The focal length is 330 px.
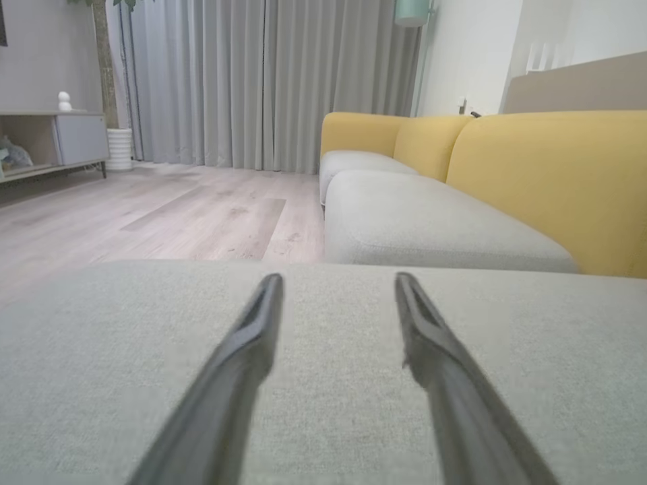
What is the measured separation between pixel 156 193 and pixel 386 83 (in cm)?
248.0

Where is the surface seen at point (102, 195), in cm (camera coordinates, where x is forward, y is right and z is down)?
(214.3, -141.6, -30.0)

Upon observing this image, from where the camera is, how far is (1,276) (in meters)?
1.084

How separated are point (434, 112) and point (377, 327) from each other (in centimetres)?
283.7

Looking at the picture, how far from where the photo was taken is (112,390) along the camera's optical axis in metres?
0.230

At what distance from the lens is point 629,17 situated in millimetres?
1257

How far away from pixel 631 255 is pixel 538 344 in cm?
57.3

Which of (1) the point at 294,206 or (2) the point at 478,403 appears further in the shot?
(1) the point at 294,206

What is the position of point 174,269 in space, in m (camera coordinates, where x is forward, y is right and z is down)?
(0.436, -0.195, 0.035)

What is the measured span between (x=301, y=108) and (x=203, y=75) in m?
1.015

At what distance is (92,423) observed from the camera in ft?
0.670

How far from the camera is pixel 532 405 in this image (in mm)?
228

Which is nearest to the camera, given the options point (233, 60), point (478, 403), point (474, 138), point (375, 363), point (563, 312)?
point (478, 403)

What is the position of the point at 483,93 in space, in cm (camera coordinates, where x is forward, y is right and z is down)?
(192.4, 94.5, -88.4)

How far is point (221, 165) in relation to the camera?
143.60 inches

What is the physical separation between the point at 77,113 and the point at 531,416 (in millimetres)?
2882

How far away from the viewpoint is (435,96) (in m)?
2.770

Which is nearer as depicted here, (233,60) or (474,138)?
(474,138)

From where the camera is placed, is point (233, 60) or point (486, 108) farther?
point (233, 60)

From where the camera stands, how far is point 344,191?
1.171m

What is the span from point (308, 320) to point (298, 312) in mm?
16

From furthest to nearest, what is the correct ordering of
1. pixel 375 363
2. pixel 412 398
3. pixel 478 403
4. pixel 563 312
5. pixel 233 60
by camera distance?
pixel 233 60, pixel 563 312, pixel 375 363, pixel 412 398, pixel 478 403

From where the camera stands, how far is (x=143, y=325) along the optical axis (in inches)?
12.00
